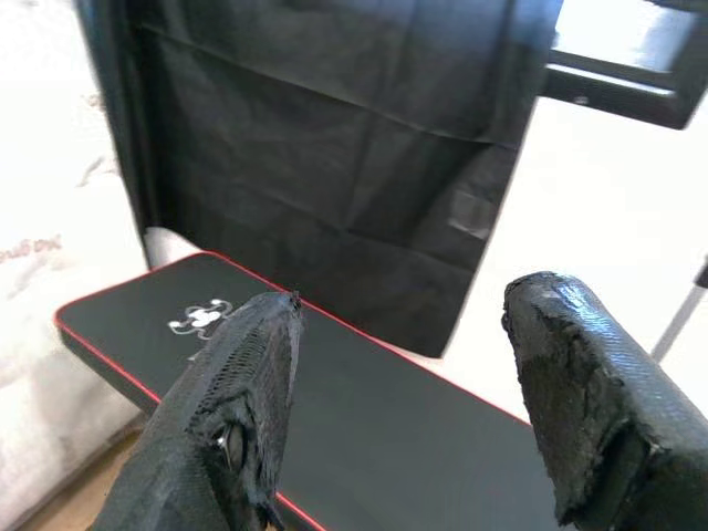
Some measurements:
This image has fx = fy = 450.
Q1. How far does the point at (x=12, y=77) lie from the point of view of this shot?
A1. Depth: 613 mm.

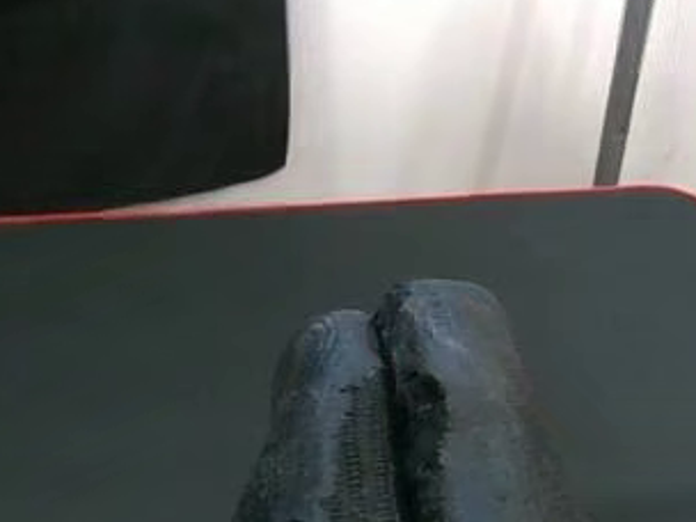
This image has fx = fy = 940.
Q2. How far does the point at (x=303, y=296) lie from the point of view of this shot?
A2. Depth: 535 mm.

